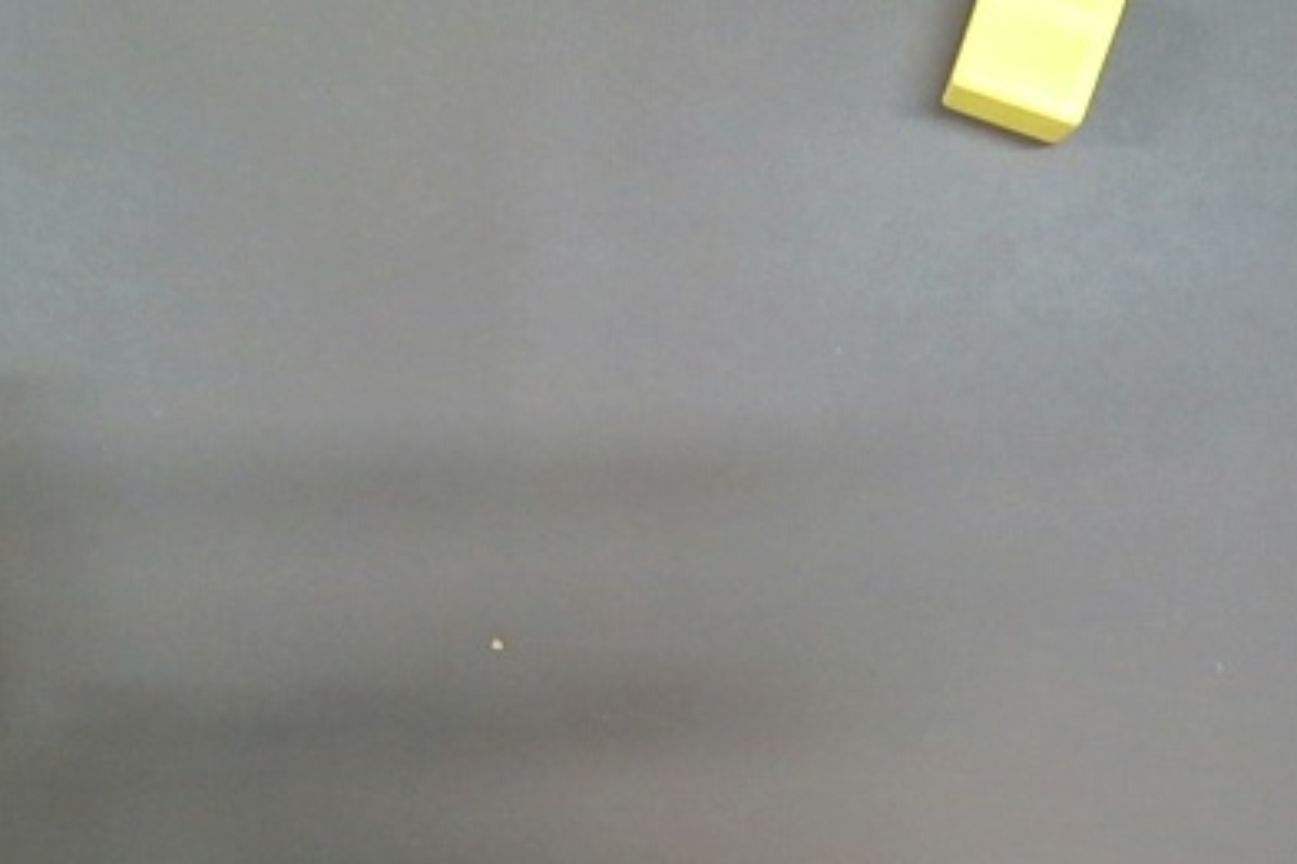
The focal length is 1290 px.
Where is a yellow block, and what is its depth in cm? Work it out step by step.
Position in the image: (1030, 48)
Edges: (968, 24), (1102, 71)
Apparent size = sqrt((1102 - 968)^2 + (71 - 24)^2) = 142 px
Real size ≈ 5.0 cm
Distance from the camera = focal length * real size / apparent size = 1290 * 5.0 / 142 = 45.4 cm
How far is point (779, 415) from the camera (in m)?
0.52
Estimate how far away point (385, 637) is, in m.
0.55
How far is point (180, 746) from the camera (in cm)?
56.8
